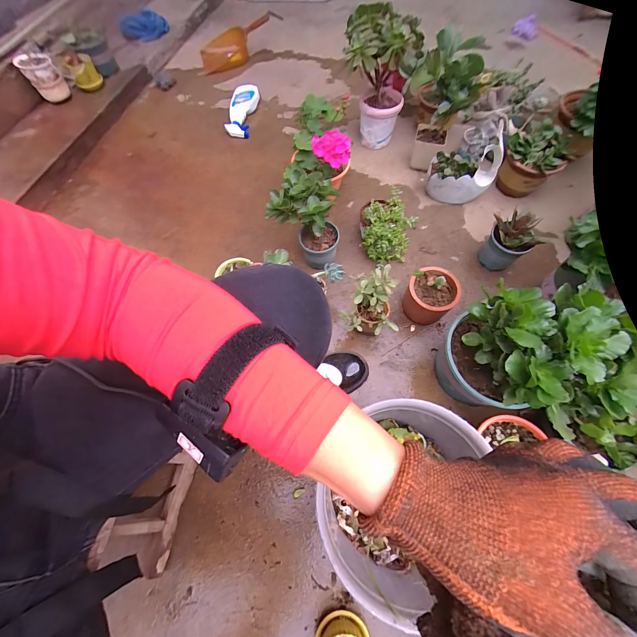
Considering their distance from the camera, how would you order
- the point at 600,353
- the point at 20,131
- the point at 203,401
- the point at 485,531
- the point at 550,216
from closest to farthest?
the point at 485,531 < the point at 203,401 < the point at 600,353 < the point at 550,216 < the point at 20,131

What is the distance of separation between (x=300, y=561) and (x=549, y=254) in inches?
39.92

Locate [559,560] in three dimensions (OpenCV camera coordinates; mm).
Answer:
(102, 102, 121)

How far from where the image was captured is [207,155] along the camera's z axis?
1.033 metres

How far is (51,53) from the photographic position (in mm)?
1039

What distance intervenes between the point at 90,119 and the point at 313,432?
1479mm

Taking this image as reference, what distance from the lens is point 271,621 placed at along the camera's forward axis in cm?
52.8

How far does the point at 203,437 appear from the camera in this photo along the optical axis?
207 mm

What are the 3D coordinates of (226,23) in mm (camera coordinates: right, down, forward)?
(-459, -1461, 1416)

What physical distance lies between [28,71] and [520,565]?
5.657ft

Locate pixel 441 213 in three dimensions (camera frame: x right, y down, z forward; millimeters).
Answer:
(393, -333, 910)

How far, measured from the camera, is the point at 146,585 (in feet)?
1.816

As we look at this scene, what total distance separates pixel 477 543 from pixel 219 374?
15.0 centimetres

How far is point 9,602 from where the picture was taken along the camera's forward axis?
0.848ft

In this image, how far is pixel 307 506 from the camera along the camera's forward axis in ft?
1.976

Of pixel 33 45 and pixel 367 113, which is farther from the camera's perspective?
pixel 33 45

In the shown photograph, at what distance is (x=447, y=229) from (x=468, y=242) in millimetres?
74

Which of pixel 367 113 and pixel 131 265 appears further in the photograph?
pixel 367 113

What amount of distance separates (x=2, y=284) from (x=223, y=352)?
11.1cm

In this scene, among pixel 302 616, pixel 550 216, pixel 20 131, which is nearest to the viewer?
pixel 302 616

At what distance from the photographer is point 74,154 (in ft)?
3.470

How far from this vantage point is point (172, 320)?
0.178 metres

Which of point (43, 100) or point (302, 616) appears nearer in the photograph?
point (302, 616)
